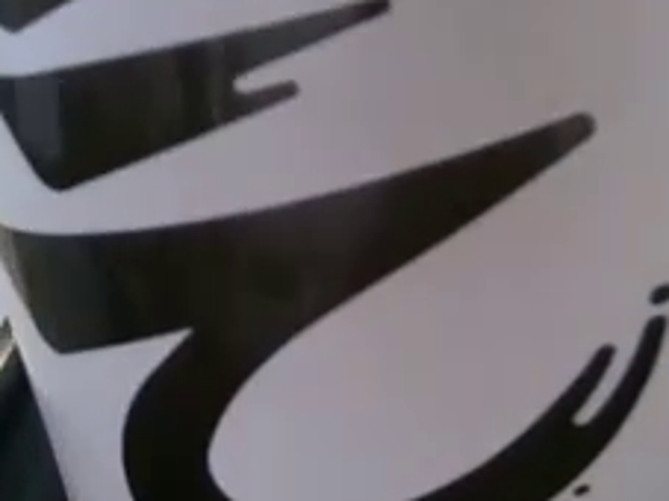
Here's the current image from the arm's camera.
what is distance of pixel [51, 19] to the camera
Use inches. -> 2.3 inches.
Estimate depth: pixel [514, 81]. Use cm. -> 5.5 centimeters.
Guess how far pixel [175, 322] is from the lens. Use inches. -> 2.5 inches.
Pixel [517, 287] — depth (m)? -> 0.061 meters.
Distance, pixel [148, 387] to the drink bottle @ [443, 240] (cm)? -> 2.4 centimeters.
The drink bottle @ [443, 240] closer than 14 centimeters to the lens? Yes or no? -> Yes.
